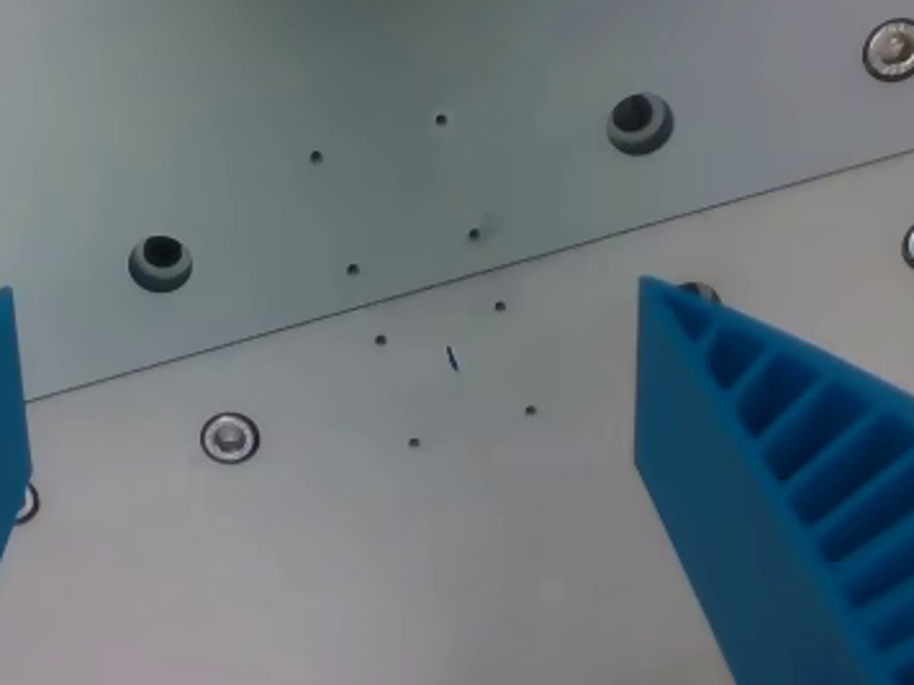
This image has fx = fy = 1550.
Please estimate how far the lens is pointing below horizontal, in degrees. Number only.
63
